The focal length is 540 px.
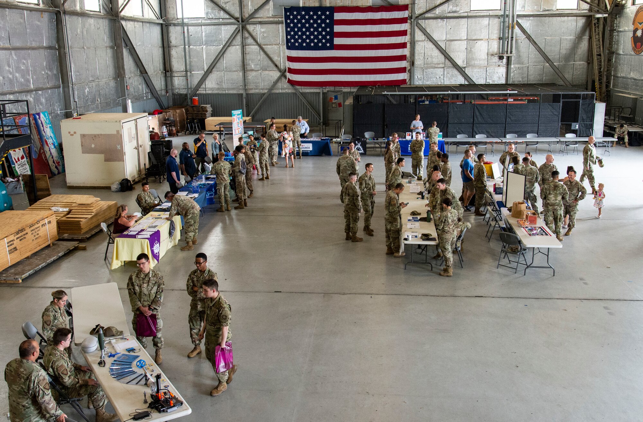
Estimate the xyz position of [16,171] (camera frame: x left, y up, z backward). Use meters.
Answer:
(9.60, 1.24, -17.09)

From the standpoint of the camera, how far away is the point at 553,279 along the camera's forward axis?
32.2 ft

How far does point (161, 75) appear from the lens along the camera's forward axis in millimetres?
28297

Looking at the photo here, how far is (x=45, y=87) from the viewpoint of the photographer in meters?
18.7

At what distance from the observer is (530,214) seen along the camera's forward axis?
10.4 m

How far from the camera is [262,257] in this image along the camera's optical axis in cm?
1112

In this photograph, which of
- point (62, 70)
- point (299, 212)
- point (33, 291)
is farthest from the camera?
point (62, 70)

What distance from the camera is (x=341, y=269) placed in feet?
34.4

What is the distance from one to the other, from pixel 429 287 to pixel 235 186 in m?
7.25

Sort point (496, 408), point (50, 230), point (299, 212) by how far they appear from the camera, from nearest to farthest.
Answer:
1. point (496, 408)
2. point (50, 230)
3. point (299, 212)

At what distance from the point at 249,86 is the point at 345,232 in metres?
18.4

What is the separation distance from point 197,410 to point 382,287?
424 centimetres

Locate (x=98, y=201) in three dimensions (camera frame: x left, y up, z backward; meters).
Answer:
(5.49, 0.22, -13.38)

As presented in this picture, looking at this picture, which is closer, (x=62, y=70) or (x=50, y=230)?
(x=50, y=230)

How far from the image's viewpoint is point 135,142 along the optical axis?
17.2m

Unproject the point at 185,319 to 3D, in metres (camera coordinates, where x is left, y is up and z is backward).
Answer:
(2.13, -1.70, -8.54)

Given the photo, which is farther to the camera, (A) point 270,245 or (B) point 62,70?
(B) point 62,70

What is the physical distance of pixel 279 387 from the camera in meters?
6.84

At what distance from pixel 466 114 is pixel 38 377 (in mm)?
19855

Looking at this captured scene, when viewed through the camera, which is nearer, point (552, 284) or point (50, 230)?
point (552, 284)

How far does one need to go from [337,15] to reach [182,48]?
943 centimetres

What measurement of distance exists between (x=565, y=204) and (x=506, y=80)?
16.8m

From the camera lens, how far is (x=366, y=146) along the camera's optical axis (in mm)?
22547
